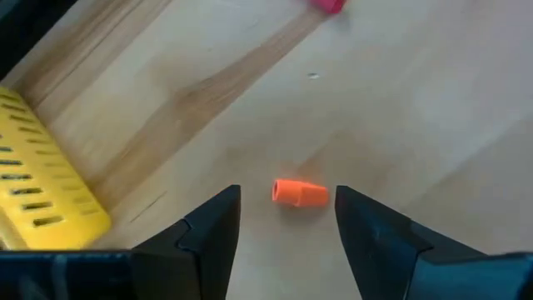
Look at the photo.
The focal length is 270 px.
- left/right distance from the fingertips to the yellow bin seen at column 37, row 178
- 4.5 inches left
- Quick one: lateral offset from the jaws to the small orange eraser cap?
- 0.2 inches right
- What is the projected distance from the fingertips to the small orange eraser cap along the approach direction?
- 0.5 inches
